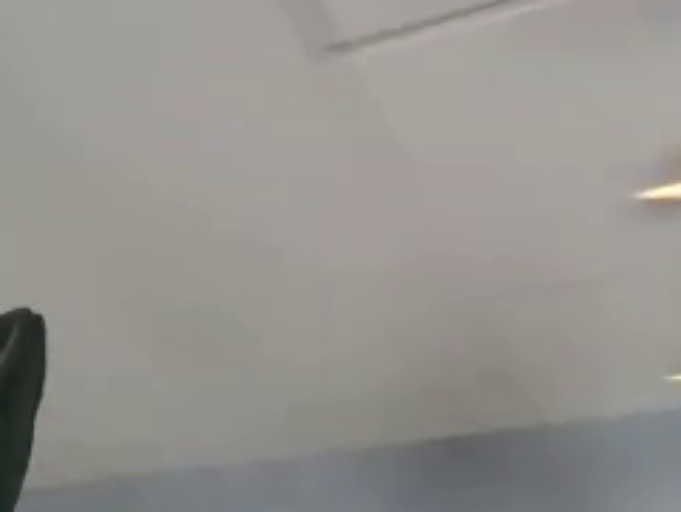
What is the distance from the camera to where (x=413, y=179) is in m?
0.46

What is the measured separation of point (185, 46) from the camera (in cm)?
39.6

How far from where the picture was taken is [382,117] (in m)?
0.43

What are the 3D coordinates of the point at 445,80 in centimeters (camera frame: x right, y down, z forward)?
(4.5, -7.5, 41.0)

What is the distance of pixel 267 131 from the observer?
437 mm

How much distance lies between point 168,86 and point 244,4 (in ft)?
0.19

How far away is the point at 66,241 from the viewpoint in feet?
1.68

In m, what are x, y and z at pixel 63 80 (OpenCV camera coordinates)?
(-0.121, -0.076, 0.413)

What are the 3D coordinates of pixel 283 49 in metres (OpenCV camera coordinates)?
(-0.024, -0.085, 0.397)

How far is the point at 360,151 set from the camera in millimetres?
449

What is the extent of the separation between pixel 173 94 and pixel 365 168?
3.90 inches

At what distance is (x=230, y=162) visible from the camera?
0.46 m

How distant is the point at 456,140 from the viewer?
0.44 meters

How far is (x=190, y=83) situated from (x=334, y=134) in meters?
0.07

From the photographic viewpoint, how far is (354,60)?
15.83 inches
